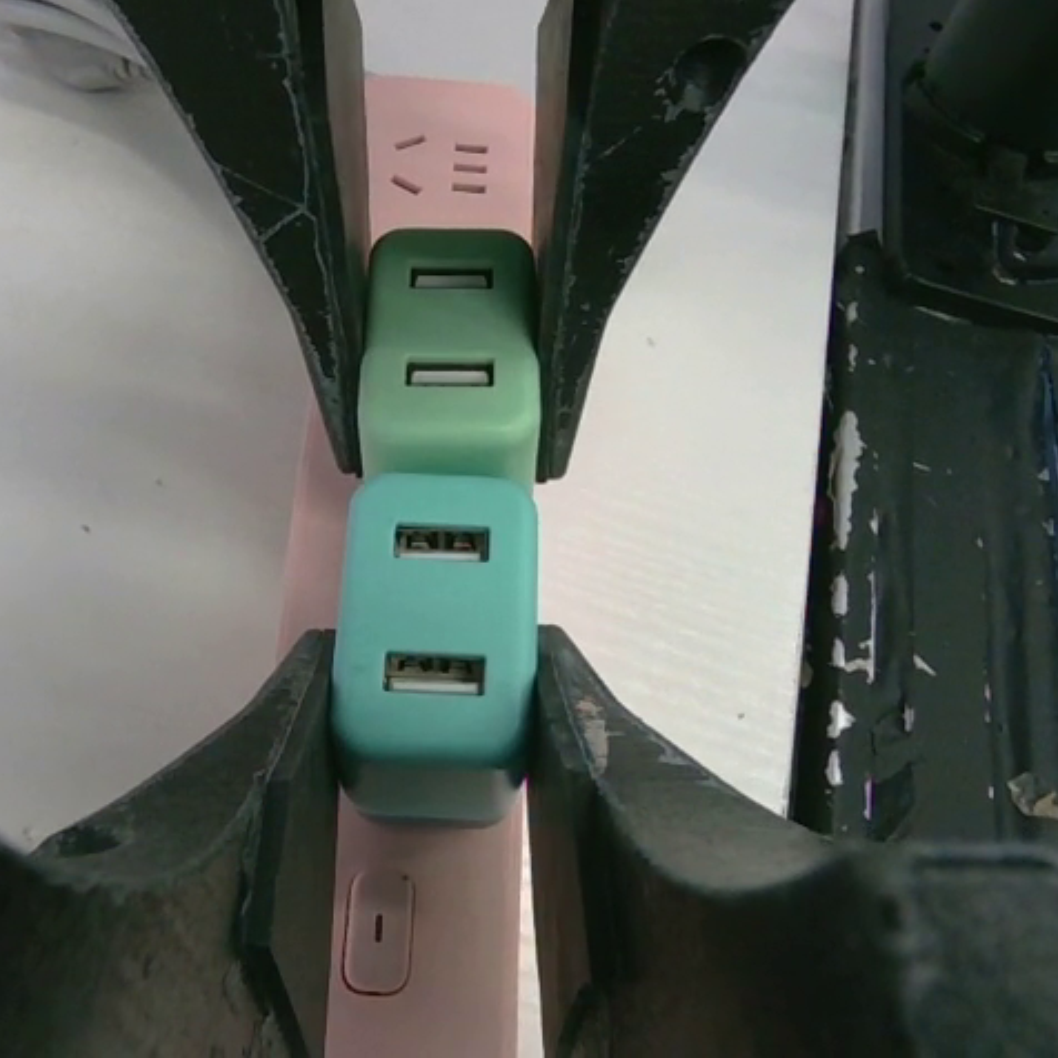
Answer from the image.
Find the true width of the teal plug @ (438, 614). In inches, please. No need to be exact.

The teal plug @ (438, 614): about 1 inch.

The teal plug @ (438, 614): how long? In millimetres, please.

close to 46 millimetres

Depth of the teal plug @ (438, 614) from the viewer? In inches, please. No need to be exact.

It's about 5 inches away.

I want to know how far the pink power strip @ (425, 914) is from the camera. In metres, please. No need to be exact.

About 0.15 metres.

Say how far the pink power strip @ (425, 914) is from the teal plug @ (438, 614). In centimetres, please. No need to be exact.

About 5 centimetres.

